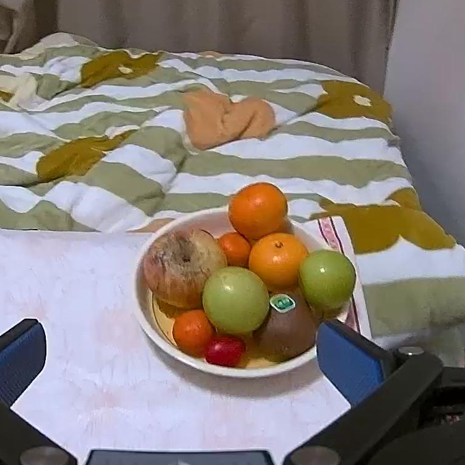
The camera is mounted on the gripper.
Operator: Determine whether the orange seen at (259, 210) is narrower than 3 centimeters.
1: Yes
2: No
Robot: 2
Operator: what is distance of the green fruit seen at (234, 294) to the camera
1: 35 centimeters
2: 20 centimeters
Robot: 1
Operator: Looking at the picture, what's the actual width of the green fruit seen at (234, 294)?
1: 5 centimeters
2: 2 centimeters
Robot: 1
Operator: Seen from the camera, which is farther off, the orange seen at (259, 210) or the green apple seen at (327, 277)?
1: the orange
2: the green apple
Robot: 1
